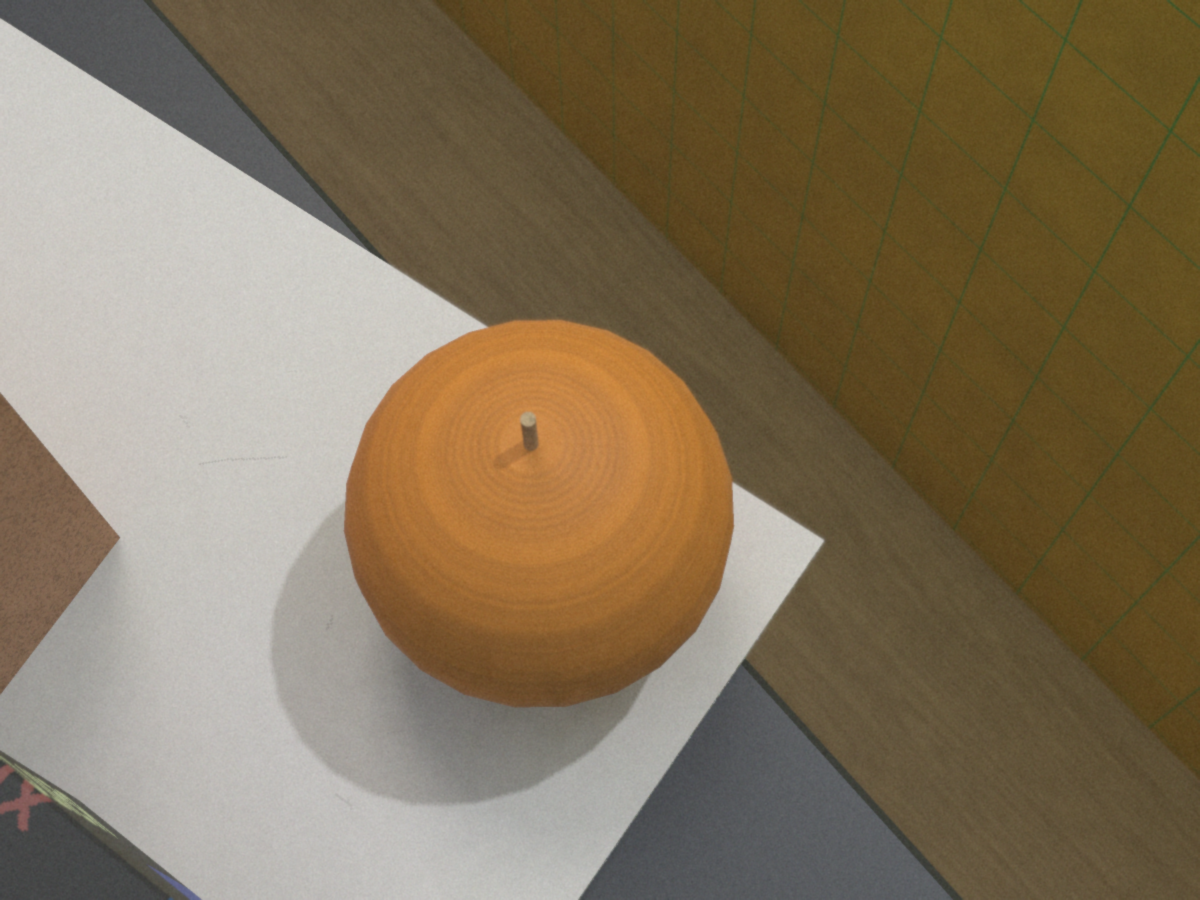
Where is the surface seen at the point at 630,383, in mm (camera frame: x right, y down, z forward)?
(5, -11, 282)

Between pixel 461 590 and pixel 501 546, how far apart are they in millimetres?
10

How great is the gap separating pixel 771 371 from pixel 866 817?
0.802 meters

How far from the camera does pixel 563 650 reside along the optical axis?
27.5 centimetres

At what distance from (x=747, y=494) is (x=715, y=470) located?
0.167 feet

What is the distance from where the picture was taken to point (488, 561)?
0.269 meters

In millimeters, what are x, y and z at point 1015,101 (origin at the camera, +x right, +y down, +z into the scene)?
(178, -149, 712)

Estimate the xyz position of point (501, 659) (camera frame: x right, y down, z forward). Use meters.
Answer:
(-0.016, 0.035, 0.277)

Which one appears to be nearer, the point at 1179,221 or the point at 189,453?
the point at 189,453

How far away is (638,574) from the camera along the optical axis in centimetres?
27.3

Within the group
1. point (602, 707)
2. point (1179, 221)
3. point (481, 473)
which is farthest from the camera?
point (1179, 221)

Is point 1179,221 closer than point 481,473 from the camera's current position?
No

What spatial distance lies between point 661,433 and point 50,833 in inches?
4.49

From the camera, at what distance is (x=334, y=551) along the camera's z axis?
33.4cm

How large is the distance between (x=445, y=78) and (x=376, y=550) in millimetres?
962

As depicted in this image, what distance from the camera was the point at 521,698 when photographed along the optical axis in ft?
0.941

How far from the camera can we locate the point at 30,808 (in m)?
0.249

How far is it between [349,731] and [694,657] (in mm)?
68

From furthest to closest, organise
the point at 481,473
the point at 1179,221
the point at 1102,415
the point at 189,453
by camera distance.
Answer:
the point at 1102,415 → the point at 1179,221 → the point at 189,453 → the point at 481,473

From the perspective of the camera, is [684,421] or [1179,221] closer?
[684,421]

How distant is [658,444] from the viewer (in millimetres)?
278

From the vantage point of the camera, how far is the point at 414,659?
0.952 ft

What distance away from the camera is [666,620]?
0.281 meters
